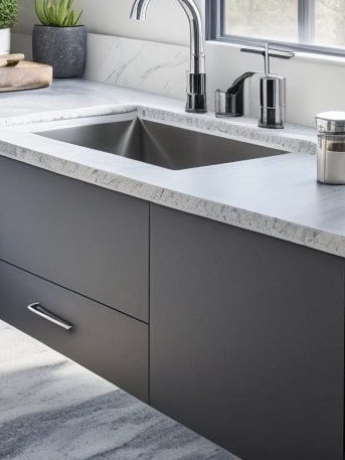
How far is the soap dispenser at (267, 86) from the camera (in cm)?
290.8
